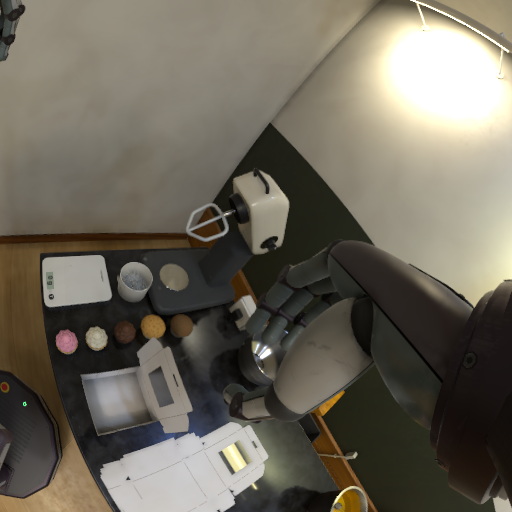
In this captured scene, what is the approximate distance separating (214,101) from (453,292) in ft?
4.715

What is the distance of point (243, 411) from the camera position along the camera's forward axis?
0.117m

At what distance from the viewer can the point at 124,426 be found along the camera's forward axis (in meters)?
0.459

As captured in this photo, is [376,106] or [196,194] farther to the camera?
[196,194]

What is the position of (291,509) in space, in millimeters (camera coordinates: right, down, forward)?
(119, 847, 495)

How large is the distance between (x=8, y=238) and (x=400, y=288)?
1.950 m

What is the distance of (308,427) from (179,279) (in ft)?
4.228

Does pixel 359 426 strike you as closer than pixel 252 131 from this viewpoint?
Yes

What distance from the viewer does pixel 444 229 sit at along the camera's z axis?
84.0 centimetres

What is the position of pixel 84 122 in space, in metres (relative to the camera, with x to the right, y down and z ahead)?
(-0.844, -0.657, 0.870)

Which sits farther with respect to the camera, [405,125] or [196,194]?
[196,194]

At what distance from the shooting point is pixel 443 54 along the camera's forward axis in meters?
0.664

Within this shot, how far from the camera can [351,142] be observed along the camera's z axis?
3.658ft

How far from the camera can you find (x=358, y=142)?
1089 mm

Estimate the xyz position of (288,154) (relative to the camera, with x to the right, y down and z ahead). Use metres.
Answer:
(0.198, -0.617, 1.392)

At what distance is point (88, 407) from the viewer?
433 mm

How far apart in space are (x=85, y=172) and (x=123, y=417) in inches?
49.64

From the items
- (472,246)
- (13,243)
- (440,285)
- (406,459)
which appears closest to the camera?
(440,285)

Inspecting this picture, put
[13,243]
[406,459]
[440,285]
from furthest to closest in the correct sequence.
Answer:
[13,243], [406,459], [440,285]

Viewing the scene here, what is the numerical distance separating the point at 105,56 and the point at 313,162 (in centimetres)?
120.4

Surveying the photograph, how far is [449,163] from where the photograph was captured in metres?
0.789

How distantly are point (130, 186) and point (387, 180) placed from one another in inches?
57.98

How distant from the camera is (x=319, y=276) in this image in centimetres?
14.5
